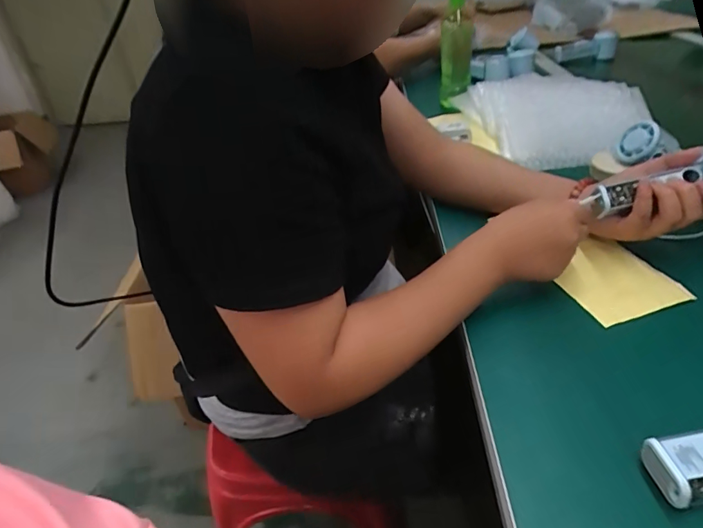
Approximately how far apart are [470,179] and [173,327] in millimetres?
461

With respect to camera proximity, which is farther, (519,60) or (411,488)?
(519,60)

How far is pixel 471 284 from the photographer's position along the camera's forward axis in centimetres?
41.8

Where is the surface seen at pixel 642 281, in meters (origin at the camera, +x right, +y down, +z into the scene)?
(0.296, 0.017, 0.452)

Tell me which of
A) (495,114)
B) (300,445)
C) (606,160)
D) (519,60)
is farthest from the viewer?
(519,60)

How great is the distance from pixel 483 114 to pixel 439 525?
756mm

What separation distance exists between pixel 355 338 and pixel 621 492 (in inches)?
8.56

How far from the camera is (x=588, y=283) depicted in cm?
45.1

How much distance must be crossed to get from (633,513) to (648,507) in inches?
0.42

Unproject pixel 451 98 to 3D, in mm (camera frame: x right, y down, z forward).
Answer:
(210, -347, 934)

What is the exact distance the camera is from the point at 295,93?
22.3 centimetres

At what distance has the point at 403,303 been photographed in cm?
40.0

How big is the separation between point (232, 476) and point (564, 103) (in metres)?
0.78

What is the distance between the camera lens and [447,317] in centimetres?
41.8

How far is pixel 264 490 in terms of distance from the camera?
0.65 meters

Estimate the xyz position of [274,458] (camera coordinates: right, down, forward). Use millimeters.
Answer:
(-92, 232, 531)

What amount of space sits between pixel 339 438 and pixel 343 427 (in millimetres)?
14

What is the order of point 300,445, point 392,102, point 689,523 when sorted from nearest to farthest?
1. point 689,523
2. point 300,445
3. point 392,102

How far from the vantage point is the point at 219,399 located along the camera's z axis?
19.79 inches

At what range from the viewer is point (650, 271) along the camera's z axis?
18.18 inches

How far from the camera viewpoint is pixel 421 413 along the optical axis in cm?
52.6

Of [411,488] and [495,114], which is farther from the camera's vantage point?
[495,114]

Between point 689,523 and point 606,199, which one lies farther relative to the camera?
point 606,199
